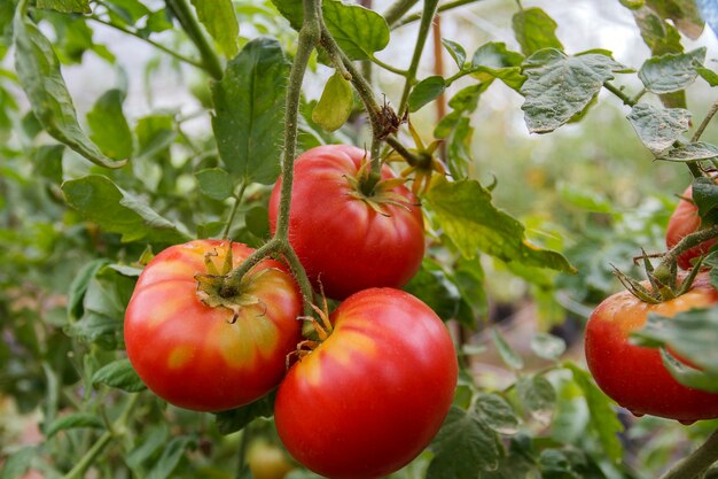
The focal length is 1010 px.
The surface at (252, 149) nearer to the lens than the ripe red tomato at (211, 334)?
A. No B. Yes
A
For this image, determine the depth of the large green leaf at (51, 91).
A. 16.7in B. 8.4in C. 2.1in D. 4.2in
A
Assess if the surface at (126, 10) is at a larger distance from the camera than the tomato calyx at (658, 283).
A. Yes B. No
A
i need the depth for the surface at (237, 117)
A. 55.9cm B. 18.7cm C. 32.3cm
A
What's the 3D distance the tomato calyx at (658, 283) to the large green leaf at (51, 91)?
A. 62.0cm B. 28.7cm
B
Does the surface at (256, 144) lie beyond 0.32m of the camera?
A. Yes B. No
A
